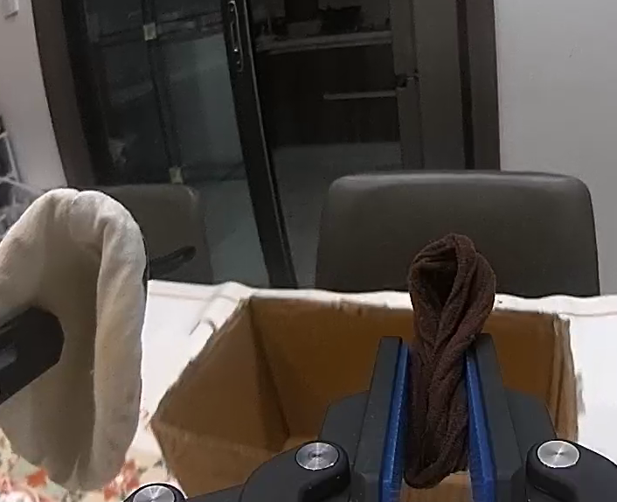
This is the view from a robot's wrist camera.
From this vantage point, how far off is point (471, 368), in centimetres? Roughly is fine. 10 centimetres.
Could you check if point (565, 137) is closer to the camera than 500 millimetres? No.
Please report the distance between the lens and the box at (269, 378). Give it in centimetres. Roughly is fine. 43 centimetres.
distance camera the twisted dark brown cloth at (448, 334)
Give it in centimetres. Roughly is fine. 11 centimetres.
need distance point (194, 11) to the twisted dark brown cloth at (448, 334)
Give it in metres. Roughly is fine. 1.70 metres.
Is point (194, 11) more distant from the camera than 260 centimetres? No.
